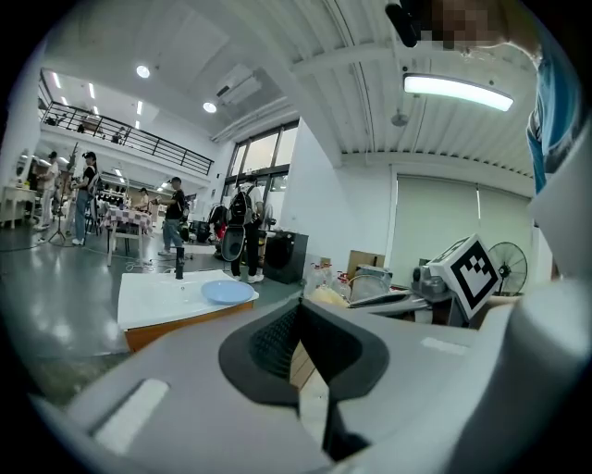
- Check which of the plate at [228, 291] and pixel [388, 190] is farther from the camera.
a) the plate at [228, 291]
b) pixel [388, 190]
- b) pixel [388, 190]
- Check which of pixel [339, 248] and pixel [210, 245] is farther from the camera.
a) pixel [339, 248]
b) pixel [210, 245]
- b) pixel [210, 245]
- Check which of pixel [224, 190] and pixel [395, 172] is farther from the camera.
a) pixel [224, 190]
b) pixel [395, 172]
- a) pixel [224, 190]
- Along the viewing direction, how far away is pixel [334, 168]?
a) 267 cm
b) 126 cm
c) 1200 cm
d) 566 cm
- a) 267 cm
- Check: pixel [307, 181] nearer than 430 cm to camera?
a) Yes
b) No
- a) Yes
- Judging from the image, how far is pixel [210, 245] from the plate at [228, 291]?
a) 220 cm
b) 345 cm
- b) 345 cm
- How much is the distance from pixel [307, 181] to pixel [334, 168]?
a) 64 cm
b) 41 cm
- a) 64 cm
